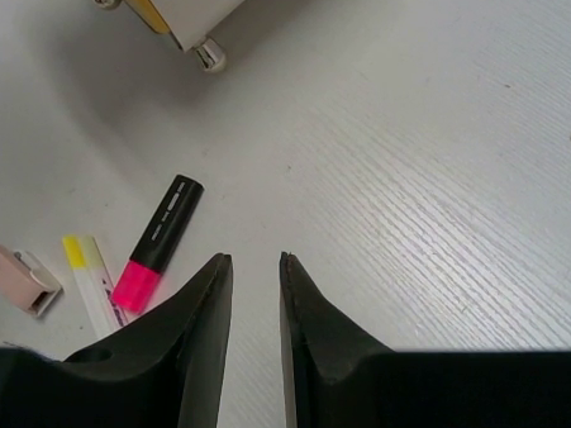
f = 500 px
Projected onto the approach axis, the distance from the fingertips to the pink-ended highlighter comes to 12 centimetres.
Laterally, the pink-ended highlighter lies away from the gripper tips by 8 centimetres to the left.
